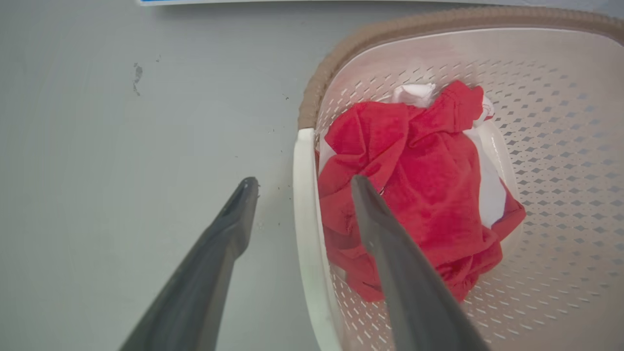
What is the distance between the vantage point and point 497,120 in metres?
0.260

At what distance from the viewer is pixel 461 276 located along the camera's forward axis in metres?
0.213

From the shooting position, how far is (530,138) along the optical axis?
239 mm
